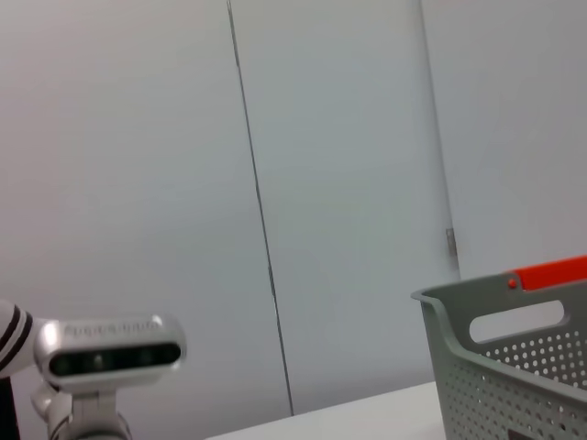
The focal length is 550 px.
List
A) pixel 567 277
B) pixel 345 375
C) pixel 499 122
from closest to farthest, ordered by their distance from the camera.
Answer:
pixel 567 277 < pixel 499 122 < pixel 345 375

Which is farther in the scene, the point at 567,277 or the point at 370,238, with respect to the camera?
the point at 370,238

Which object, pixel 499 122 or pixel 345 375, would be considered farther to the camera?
pixel 345 375

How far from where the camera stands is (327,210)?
88.8 centimetres

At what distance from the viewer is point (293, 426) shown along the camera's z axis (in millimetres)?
758

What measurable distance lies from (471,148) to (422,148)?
0.287 ft

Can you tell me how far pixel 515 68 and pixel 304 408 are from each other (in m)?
0.593

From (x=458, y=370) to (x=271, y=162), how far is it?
1.647ft

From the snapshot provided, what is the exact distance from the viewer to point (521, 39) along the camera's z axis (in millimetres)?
728

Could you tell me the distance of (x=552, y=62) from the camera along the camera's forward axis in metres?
0.684

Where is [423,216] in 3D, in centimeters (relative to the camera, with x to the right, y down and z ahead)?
(20.1, -0.9, 90.1)

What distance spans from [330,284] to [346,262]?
0.142 feet

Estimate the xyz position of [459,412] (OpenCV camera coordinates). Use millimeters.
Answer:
(135, 162, 475)

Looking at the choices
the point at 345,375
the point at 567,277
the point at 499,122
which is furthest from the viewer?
the point at 345,375

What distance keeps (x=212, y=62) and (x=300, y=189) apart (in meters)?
0.238

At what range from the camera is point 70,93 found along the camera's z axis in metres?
0.845

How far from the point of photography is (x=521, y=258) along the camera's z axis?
2.525 ft

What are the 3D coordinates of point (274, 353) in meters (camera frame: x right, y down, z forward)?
(-0.039, 0.209, 0.886)

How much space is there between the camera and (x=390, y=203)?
0.896 meters

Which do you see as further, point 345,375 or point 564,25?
point 345,375

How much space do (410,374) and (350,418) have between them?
18.7cm

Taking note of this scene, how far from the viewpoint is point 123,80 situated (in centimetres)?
85.2

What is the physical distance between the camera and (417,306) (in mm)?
905
